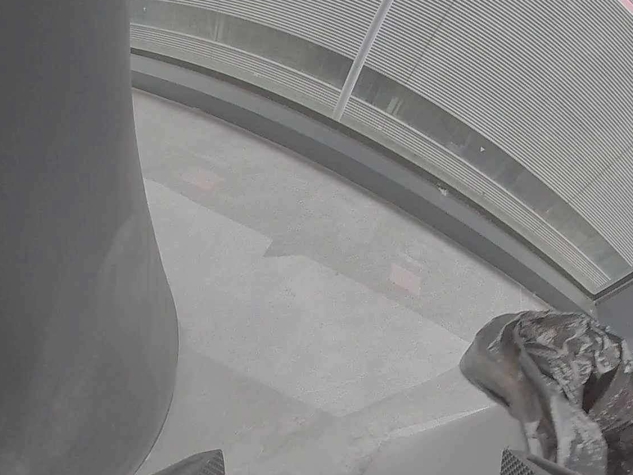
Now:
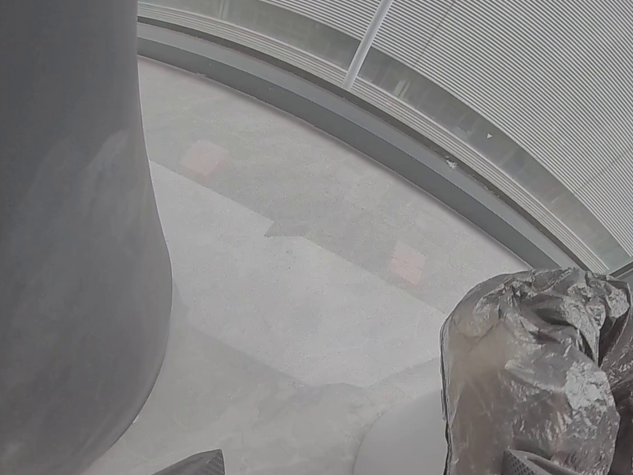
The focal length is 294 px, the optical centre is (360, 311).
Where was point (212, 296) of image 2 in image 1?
[215, 335]
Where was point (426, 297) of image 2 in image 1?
[423, 325]
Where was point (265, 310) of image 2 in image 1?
[266, 347]
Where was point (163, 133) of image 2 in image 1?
[161, 171]
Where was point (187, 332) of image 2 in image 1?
[192, 371]
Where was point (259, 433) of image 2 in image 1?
[264, 466]
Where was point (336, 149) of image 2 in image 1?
[331, 181]
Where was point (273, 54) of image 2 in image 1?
[266, 86]
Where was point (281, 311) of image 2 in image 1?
[281, 348]
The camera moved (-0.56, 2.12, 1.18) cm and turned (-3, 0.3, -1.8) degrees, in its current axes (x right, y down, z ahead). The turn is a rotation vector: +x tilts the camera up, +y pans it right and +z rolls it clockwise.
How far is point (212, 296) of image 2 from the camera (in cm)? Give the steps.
Match in image 1: (215, 335)
Lens distortion: too large to triangulate
Depth by eye ≈ 29.2 cm
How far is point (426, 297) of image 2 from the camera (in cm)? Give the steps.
Match in image 1: (423, 325)
Lens distortion: small
Without the rotation = (423, 325) rotated by (3, -0.3, 1.8) degrees = (421, 312)
Parallax in y = 312 - 297 = 15 px
Pixels from centre = 312 - 311 = 1 px
Depth = (focal length · move down - pixels from centre · move ahead) / parallax = (294 · 2.12 - 1 · 1.18) / 15 = (623.28 - 1.18) / 15 = 622.1 / 15 = 41.5 cm
